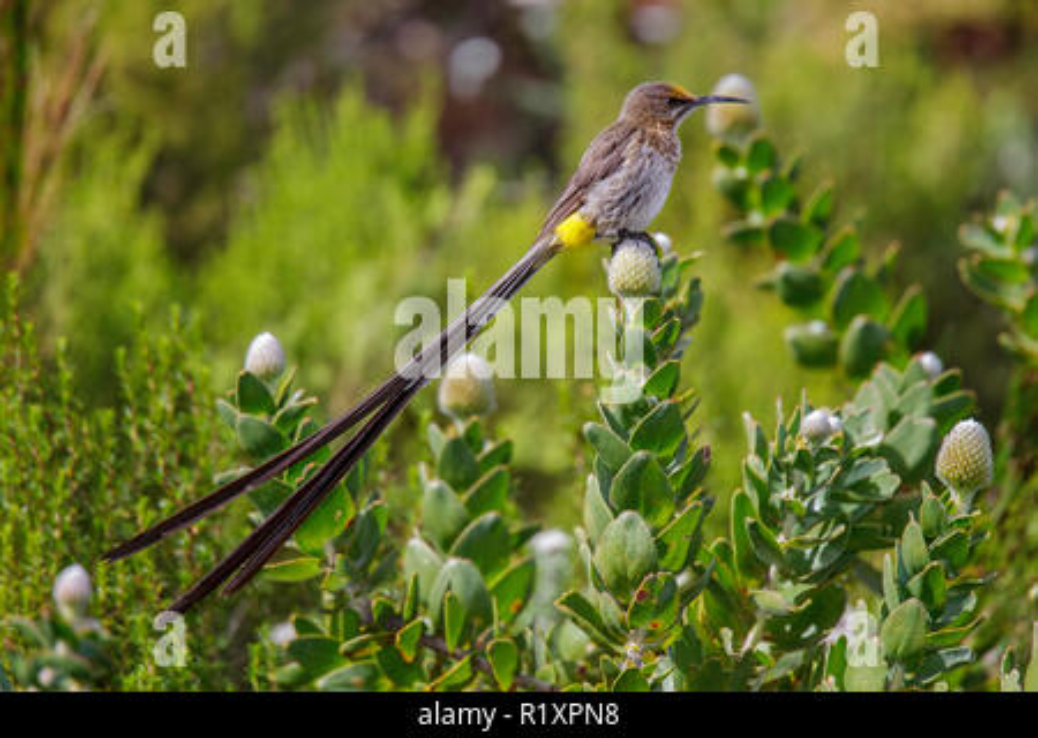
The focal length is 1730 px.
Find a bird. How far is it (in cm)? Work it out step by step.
Position in the image: (570, 224)
Edges: (169, 607), (723, 95)
Size in the image = √((723 − 169)² + (607 − 95)²) = 754 px
Real size ≈ 40.0 cm
Distance from the camera = focal length × real size / size in the image = 1730 × 40.0 / 754 = 91.8 cm
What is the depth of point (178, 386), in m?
1.13
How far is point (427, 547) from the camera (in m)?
1.04
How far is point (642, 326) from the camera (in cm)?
93.1
